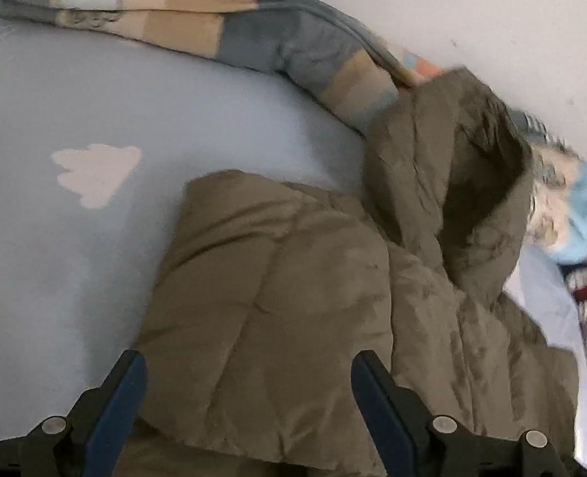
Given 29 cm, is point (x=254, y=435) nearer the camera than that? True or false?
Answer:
True
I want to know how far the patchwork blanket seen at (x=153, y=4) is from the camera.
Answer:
About 36 cm
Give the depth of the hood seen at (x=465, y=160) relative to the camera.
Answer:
About 44 cm
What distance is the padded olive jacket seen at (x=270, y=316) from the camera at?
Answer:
About 16 cm
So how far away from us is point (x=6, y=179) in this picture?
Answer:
About 19 cm
